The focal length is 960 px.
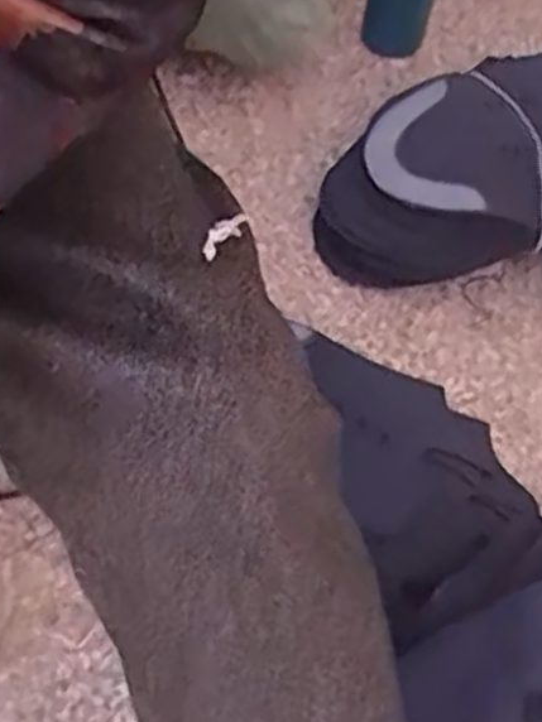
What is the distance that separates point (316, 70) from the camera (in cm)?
90.8

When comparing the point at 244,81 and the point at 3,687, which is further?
the point at 244,81

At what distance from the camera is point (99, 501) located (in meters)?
0.378

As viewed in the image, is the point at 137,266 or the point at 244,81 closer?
the point at 137,266

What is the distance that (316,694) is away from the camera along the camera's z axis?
0.385 m

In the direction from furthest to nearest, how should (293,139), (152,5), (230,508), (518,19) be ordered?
(518,19) → (293,139) → (230,508) → (152,5)

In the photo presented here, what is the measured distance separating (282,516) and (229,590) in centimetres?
3.5

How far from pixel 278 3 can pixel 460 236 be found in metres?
0.277

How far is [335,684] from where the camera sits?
38.7 cm

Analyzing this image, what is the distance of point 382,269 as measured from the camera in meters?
0.771

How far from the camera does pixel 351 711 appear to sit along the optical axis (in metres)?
0.394

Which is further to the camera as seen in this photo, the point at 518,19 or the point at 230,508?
the point at 518,19

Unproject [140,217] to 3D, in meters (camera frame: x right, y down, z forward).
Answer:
(-0.052, -0.057, 0.381)

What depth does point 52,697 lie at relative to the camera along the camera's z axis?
613 mm

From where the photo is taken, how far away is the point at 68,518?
39.0cm

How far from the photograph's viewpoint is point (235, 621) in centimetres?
37.1

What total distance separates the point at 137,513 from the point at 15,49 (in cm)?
17.3

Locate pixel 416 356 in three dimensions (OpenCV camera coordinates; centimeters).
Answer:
(11.5, -0.4, 76.0)

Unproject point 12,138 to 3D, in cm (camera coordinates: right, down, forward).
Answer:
(-8.4, -7.3, 30.8)

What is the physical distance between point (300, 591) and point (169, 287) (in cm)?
12.8

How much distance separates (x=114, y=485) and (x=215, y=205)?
131mm

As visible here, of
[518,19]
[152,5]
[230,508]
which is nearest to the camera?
[152,5]

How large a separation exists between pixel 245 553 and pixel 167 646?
0.175 feet
